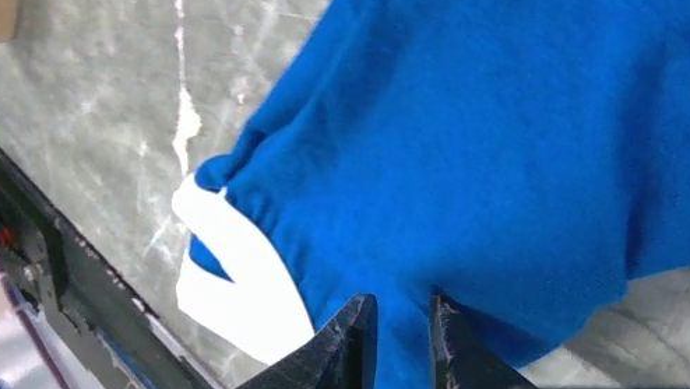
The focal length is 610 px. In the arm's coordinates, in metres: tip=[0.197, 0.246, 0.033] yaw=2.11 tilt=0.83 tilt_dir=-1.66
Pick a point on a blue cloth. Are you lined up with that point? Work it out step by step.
Blue cloth: at (599, 79)
Spot straight below the gripper: (406, 308)
Error right in the image ≈ 0.045 m
Error up in the image ≈ 0.061 m
Image right, in the arm's axes = (cos(yaw), sin(yaw)) = (cos(2.11), sin(2.11)) = (-0.513, 0.858)
Image up, in the arm's axes = (-sin(yaw), cos(yaw)) = (-0.858, -0.513)
Move = error right * image right + error up * image up = 0.045 * (-0.513, 0.858) + 0.061 * (-0.858, -0.513) = (-0.075, 0.007) m
Goal = tip + move = (0.197, 0.246) + (-0.075, 0.007) = (0.122, 0.253) m
Distance to move = sqrt((-0.075)^2 + 0.007^2) = 0.075 m
Lined up (within 0.02 m)? 0.075 >= 0.02, so no
